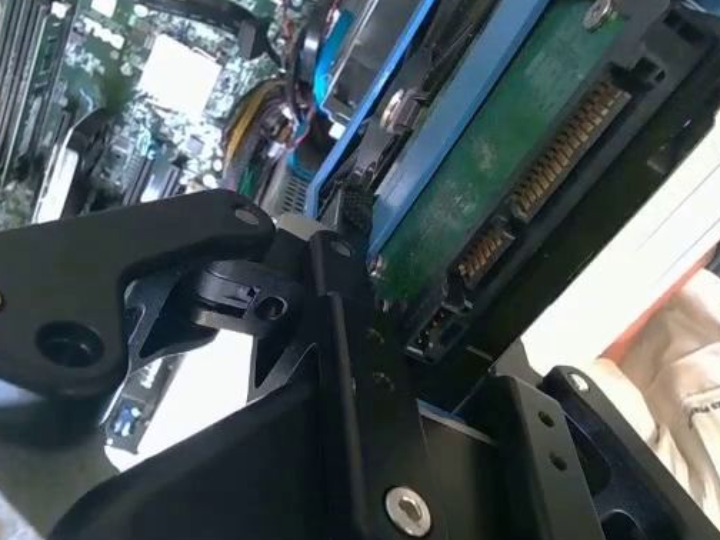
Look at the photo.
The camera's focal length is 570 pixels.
How far is it from the point at [595, 203] over to the point at [245, 123] (mm)?
279 mm.

Compute the depth of the point at [245, 123] in camera coordinates. I need it in mm.
335 mm.

In this image, which is closer: the point at [89, 139] or the point at [223, 446]?
The point at [223, 446].

Depth-wise, which is further back, the point at [595, 203] or the point at [359, 179]?
The point at [359, 179].

Estimate the distance from the camera to the point at [649, 273]. I need it in mm.
502 mm.

